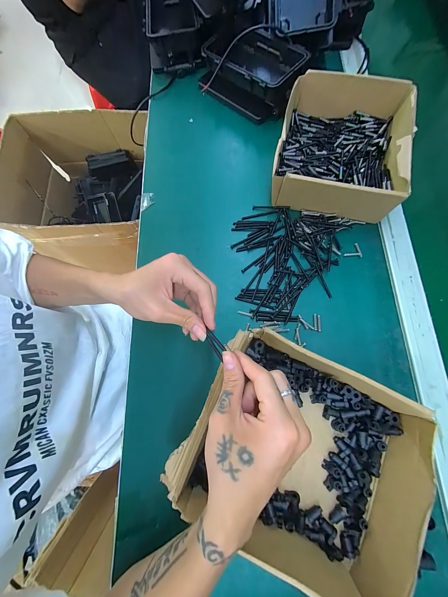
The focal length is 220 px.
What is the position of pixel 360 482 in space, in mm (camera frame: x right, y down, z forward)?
(161, 217, 260)

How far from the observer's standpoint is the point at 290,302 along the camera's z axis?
32.9 centimetres

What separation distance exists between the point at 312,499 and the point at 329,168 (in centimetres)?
45.8

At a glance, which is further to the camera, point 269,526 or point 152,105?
point 152,105

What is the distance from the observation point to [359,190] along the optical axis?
298mm

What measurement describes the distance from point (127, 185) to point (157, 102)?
1.637 feet

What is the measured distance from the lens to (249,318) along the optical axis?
330 millimetres

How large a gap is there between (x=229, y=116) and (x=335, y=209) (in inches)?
11.01

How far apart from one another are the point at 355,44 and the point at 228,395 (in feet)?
2.333

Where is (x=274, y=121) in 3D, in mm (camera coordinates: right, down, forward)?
(95, -332, 411)

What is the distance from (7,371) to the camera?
22.3cm

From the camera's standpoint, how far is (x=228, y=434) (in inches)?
6.75

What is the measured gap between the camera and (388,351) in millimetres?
312

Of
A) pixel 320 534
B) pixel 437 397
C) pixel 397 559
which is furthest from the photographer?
pixel 437 397

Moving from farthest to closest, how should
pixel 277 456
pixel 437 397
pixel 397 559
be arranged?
pixel 437 397, pixel 397 559, pixel 277 456

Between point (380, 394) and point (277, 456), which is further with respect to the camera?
point (380, 394)

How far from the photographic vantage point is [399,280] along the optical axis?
1.101ft

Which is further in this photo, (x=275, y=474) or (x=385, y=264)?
(x=385, y=264)

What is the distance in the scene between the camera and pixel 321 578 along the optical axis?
0.695 ft

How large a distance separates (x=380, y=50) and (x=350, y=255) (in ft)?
2.889

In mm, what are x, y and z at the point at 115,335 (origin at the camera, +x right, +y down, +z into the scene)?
(-204, 70, 412)

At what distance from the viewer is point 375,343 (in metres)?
0.318

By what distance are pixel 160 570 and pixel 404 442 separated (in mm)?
284
